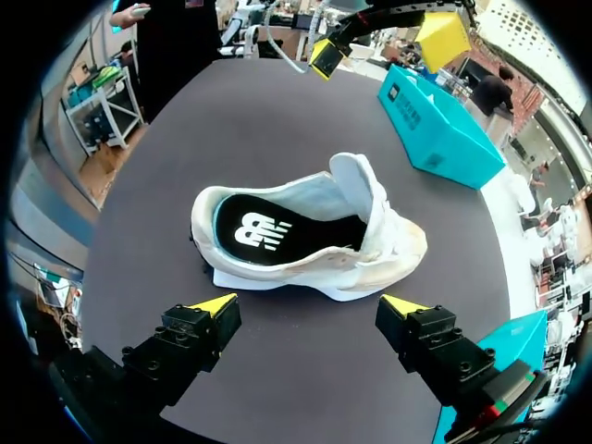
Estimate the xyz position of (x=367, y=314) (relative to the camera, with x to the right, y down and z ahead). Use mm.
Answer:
(77, 116, 233)

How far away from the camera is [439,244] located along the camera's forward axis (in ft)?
1.010

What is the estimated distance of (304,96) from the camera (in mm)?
434

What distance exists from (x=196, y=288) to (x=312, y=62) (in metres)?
0.266

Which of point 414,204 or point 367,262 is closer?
point 367,262

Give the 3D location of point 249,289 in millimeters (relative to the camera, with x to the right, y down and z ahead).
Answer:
(-73, 76, 220)

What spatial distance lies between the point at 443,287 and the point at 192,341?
35.9 cm

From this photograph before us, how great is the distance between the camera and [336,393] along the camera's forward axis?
0.180 metres

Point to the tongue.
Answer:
[353,178]

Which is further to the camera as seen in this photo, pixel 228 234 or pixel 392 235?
pixel 392 235

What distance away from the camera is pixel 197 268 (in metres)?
0.216

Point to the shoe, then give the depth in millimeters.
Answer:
(305,240), 191 millimeters

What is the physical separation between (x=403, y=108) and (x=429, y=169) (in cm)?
18.1

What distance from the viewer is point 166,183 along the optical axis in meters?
0.256

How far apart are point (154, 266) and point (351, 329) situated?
0.279m

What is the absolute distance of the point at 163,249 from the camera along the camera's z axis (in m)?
0.214

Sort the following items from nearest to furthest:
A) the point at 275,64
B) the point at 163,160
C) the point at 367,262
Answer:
the point at 367,262 → the point at 163,160 → the point at 275,64

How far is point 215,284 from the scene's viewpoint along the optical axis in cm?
20.7

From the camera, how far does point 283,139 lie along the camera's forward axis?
0.341m
